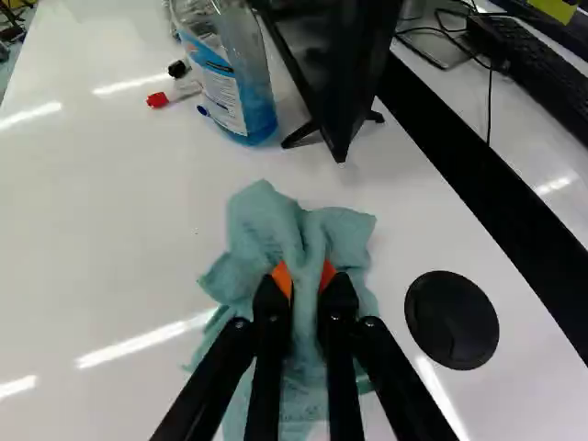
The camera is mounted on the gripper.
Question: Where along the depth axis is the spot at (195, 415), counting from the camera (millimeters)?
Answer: It's 82 mm away.

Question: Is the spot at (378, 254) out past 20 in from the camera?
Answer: no

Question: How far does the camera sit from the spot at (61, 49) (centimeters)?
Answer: The camera is 40.6 cm from the spot at (61, 49).

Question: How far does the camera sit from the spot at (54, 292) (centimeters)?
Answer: Close to 22.0 cm.

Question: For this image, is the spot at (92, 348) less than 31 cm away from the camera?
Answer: yes

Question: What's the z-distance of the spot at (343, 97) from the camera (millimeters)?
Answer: Somewhere near 184 mm.

